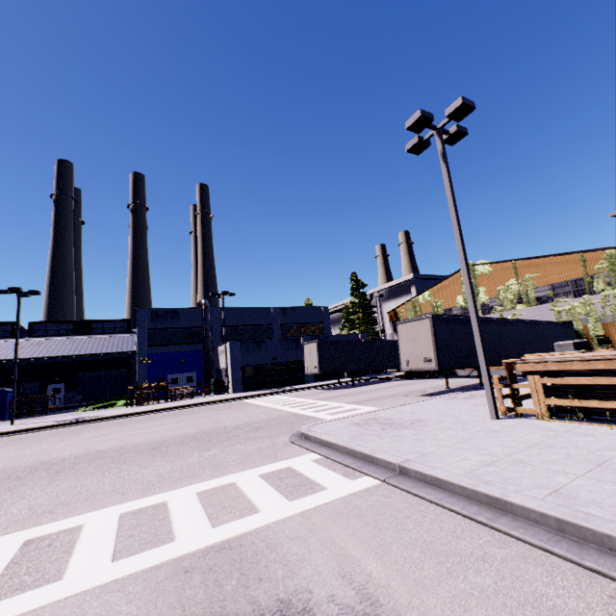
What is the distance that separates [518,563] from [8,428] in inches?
1095

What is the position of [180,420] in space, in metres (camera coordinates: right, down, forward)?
(-7.28, 6.40, 17.58)

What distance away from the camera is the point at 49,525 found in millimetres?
5820

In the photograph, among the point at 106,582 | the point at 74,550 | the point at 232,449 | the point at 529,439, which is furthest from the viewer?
the point at 232,449

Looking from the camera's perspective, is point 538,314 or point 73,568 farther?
point 538,314

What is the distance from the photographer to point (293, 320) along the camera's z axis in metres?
43.1

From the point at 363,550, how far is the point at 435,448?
12.2ft

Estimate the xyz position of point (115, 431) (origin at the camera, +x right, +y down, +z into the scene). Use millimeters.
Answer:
(-9921, 6390, 15914)

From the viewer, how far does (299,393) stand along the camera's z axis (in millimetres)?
25750

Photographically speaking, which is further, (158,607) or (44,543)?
(44,543)

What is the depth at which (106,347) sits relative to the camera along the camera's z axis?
113 ft

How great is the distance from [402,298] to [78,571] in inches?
2316

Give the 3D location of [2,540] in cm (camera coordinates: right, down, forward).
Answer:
(-536, 408, 541)

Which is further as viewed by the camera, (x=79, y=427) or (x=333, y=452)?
(x=79, y=427)

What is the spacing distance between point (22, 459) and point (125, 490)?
26.4 feet

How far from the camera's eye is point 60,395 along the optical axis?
3550 cm

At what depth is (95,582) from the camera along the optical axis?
3.98 meters

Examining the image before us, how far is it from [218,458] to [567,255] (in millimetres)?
27773

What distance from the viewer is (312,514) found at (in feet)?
16.9

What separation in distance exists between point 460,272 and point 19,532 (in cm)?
3358

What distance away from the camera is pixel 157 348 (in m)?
34.5

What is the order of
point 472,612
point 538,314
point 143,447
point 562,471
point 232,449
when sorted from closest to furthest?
point 472,612, point 562,471, point 232,449, point 143,447, point 538,314

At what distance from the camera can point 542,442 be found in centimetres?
671
